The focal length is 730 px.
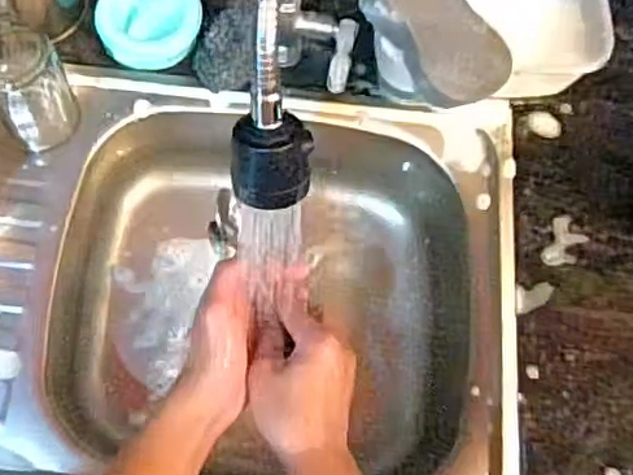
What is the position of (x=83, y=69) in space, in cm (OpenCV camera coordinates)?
(-23.1, -16.7, 69.1)

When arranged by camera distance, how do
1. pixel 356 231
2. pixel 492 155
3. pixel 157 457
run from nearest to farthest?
pixel 157 457 → pixel 492 155 → pixel 356 231

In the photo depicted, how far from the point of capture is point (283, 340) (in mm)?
553

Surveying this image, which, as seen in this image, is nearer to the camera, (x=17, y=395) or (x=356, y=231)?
(x=17, y=395)

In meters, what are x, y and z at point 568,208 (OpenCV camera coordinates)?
(0.237, -0.031, 0.760)

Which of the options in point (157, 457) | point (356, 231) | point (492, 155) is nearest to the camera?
point (157, 457)

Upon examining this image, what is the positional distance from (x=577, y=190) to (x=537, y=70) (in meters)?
0.122

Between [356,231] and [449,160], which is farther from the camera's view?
[356,231]

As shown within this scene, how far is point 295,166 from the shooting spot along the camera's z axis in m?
0.439

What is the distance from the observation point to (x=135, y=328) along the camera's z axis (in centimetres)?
75.2

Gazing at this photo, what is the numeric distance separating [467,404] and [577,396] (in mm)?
94

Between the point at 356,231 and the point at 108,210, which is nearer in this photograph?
the point at 108,210

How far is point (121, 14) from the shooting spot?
0.690m

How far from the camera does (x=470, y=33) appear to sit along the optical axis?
0.617 metres

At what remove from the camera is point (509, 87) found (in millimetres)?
769

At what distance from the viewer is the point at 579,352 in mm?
686

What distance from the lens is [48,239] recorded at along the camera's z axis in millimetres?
644

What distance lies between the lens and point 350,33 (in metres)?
0.684

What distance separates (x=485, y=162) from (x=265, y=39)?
0.374 meters

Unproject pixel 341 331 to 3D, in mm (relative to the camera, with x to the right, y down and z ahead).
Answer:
(21, 97, 792)

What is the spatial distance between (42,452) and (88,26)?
409 mm

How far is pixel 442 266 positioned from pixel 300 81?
0.231m

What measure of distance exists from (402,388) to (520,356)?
13.1 cm
